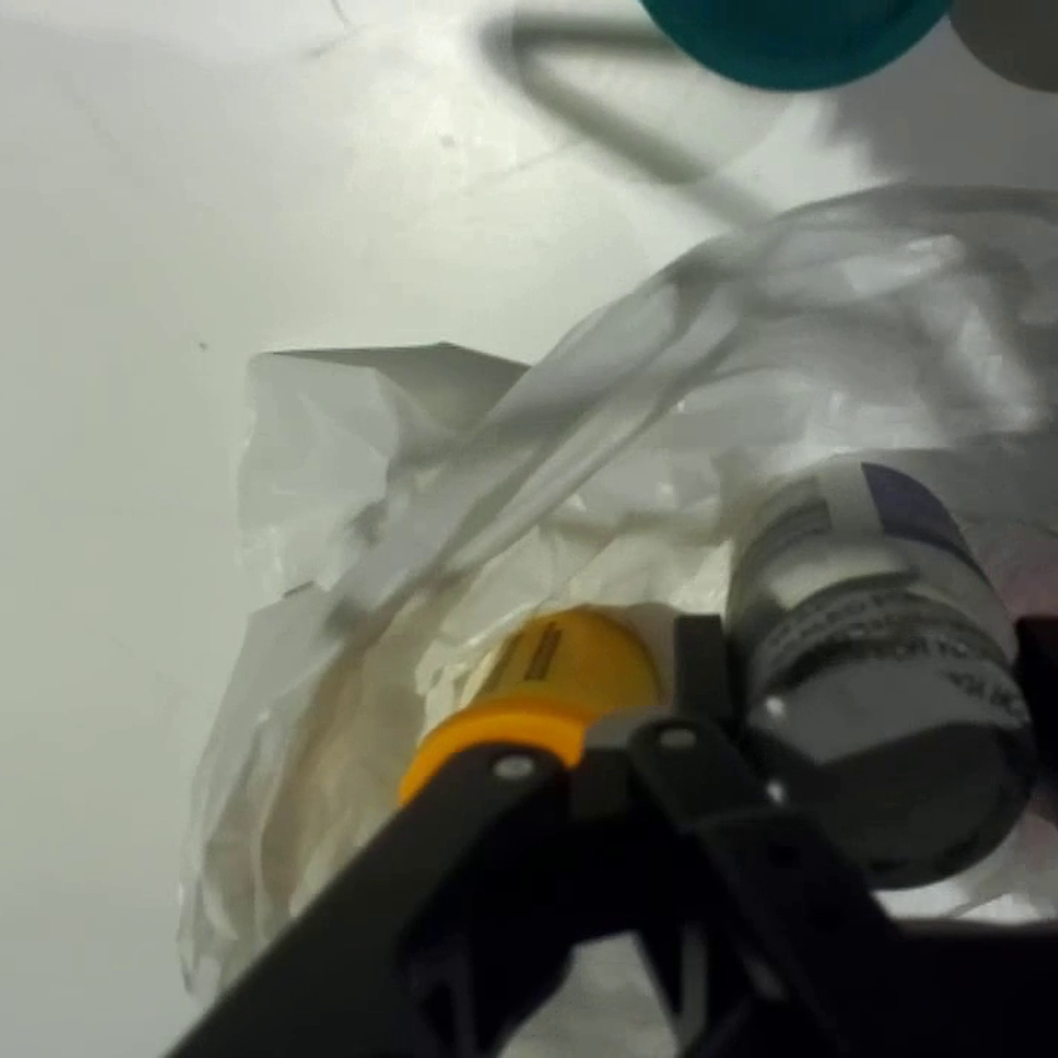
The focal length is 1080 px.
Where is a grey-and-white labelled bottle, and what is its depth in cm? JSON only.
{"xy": [879, 604], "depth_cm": 14.7}
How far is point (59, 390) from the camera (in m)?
0.234
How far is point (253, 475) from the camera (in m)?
0.238
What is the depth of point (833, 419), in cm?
22.1
